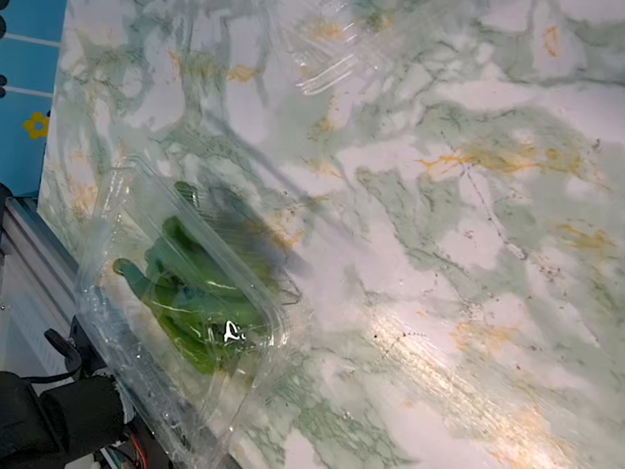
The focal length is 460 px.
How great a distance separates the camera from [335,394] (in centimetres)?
26.8

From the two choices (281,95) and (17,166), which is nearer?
(281,95)

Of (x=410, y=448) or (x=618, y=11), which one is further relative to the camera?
(x=410, y=448)

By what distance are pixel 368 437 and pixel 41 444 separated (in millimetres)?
248

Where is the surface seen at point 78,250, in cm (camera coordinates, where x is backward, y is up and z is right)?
(-46.1, -1.6, -24.4)

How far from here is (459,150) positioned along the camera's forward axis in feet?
0.734

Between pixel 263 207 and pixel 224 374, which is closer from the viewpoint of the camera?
pixel 263 207

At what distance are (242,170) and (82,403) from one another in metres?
0.239

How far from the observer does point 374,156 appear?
249mm

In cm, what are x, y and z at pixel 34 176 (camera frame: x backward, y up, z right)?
(-56.5, 6.7, -35.3)

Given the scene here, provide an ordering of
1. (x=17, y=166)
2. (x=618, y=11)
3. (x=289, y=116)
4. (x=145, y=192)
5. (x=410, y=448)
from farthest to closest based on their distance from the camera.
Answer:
(x=17, y=166), (x=145, y=192), (x=289, y=116), (x=410, y=448), (x=618, y=11)

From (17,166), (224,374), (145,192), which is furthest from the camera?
(17,166)

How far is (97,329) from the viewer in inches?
17.42

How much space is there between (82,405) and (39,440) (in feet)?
0.171

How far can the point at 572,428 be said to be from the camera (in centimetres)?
19.8

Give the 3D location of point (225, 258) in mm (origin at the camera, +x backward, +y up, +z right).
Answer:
(-307, -16, -59)

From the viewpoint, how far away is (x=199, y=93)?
12.78 inches

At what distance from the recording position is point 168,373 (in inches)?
14.84

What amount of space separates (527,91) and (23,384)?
0.383 metres

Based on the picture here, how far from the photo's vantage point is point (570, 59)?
198 millimetres

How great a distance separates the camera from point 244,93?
0.986ft

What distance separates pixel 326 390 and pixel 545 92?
18.5 centimetres

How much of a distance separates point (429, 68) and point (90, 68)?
32.1 cm
